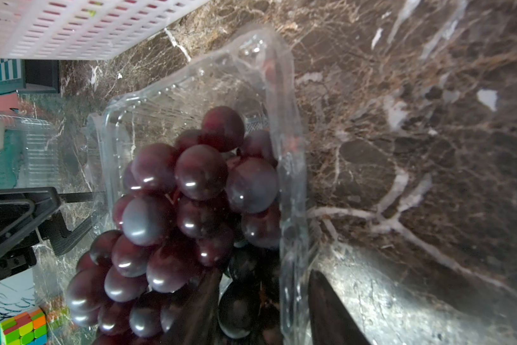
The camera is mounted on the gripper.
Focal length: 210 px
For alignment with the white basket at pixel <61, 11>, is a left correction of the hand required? Yep
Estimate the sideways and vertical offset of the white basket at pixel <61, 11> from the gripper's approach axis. It's 114 mm left and 104 mm up in the gripper's frame.
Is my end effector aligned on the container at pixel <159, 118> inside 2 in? Nope
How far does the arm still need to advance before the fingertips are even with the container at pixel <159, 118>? Close to 130 mm.
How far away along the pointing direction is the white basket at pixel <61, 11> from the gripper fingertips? 80 mm forward.
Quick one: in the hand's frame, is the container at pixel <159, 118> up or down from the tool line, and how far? The up/down offset of the container at pixel <159, 118> from the tool axis, in the end effector's frame, is 31 mm up.
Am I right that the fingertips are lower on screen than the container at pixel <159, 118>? Yep.
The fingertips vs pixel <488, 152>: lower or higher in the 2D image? In the 2D image, the fingertips appear lower than pixel <488, 152>.
